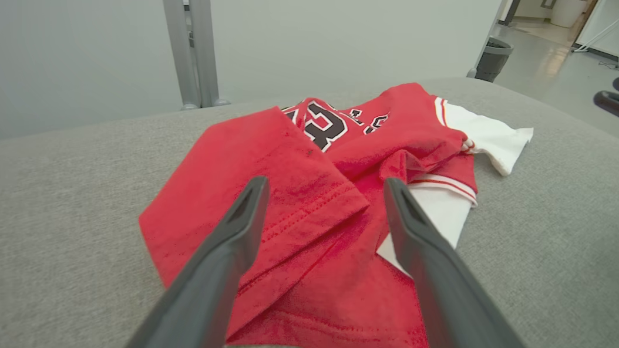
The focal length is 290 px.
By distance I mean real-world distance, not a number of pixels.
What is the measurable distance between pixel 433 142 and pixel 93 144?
295 millimetres

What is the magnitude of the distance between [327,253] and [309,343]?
0.142 feet

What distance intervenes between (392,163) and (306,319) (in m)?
0.11

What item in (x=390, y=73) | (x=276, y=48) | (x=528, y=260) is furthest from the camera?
(x=390, y=73)

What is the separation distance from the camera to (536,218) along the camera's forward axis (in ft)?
0.77

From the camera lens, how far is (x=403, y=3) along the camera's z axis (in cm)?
72.4

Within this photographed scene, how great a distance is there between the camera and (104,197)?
0.674ft

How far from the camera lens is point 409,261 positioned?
0.08 meters

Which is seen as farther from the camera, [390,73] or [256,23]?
[390,73]

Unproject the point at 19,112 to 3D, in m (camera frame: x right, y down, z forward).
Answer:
(-0.486, -0.103, 0.469)

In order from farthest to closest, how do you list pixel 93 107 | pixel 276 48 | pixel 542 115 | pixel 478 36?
pixel 478 36, pixel 276 48, pixel 93 107, pixel 542 115

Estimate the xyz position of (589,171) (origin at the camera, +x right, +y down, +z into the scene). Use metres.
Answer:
(0.319, -0.003, 0.306)

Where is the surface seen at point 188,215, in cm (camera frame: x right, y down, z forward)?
(-5.9, 2.0, 14.2)

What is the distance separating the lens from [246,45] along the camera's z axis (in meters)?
0.59

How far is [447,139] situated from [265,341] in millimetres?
192

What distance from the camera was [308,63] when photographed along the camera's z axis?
2.265 ft

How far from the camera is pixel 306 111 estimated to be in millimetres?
243

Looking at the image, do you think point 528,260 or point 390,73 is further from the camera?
point 390,73

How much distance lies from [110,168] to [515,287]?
31.1 centimetres

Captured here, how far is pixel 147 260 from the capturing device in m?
0.17

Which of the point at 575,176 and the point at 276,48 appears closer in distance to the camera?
the point at 575,176

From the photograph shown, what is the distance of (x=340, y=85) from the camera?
777mm

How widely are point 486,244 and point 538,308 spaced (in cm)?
4.9
